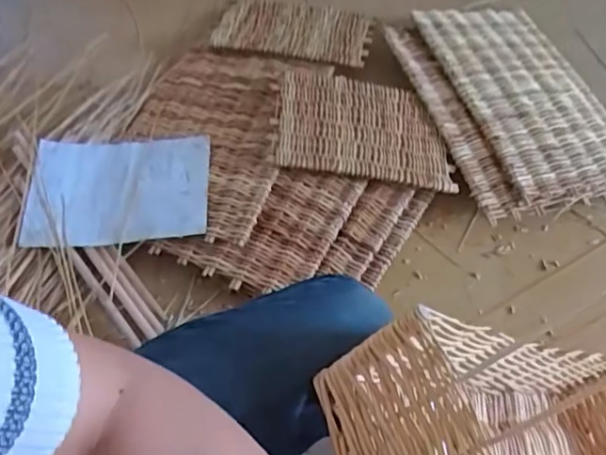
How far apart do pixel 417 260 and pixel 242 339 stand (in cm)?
54.1

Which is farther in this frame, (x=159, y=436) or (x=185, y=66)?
(x=185, y=66)

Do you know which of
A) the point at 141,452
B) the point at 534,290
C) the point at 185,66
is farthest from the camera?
the point at 185,66

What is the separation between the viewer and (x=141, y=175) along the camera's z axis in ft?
3.372

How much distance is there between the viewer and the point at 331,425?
0.520 m

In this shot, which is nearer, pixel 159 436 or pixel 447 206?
pixel 159 436

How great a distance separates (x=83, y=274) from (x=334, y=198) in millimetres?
440

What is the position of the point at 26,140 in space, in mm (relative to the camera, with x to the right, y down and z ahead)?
(-493, -155, 1030)

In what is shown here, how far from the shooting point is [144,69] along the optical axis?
121.1 cm

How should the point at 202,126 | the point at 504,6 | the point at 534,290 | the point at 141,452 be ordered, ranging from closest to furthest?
the point at 141,452 < the point at 534,290 < the point at 202,126 < the point at 504,6

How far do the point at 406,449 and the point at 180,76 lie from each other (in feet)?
3.031

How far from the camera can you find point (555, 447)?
77.0 centimetres

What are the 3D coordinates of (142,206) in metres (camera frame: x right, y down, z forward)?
(-0.277, -0.037, 0.996)

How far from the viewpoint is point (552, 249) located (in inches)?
40.15

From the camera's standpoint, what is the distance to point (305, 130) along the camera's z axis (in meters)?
1.040

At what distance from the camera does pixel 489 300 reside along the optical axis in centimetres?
98.2

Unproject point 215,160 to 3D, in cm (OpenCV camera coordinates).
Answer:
(-15.5, -12.0, 102.9)

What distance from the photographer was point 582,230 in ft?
3.357

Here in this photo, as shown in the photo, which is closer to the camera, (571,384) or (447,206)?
(571,384)

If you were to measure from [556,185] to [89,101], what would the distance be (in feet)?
2.977

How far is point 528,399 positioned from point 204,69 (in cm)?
86.7

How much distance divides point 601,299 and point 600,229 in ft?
0.439

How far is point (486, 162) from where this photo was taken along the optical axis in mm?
1049
